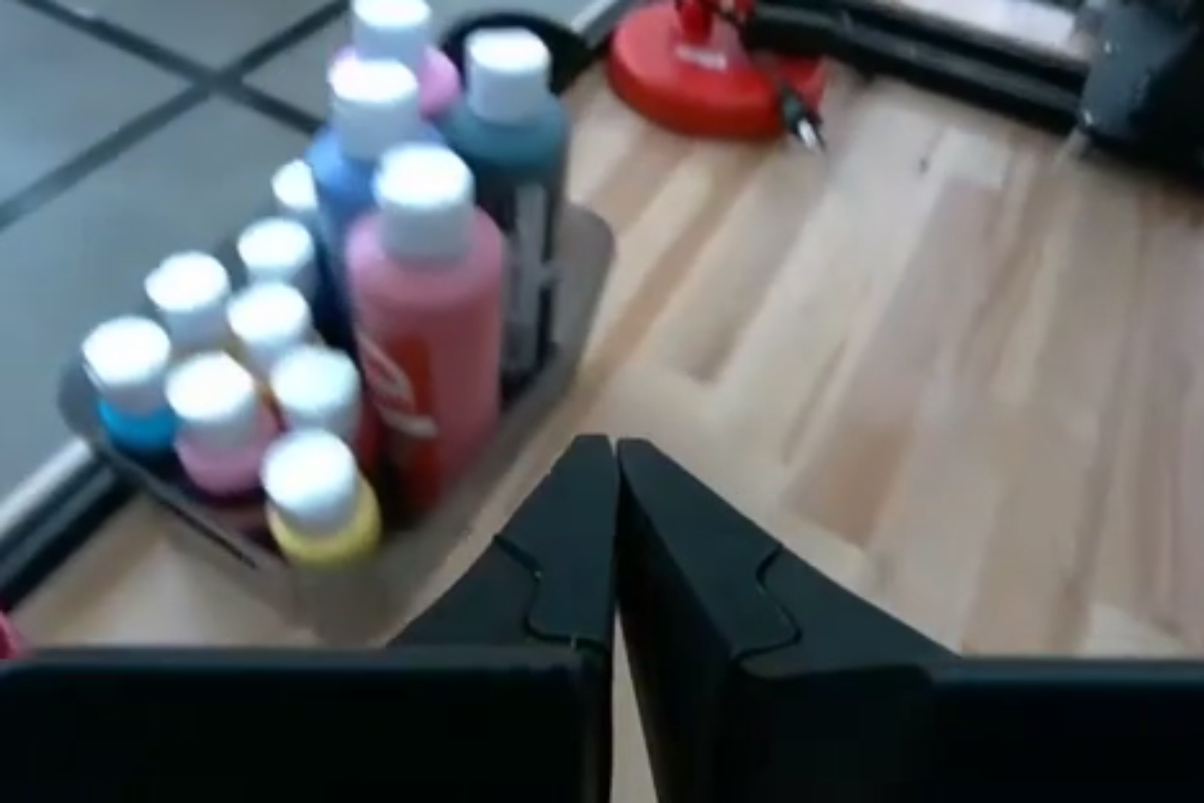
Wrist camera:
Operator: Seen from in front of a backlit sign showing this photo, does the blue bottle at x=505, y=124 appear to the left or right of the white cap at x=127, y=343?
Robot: right
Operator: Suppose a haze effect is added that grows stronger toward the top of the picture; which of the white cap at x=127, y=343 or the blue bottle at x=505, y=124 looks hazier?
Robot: the blue bottle
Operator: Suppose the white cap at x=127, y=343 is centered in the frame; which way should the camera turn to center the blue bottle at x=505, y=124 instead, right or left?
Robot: right
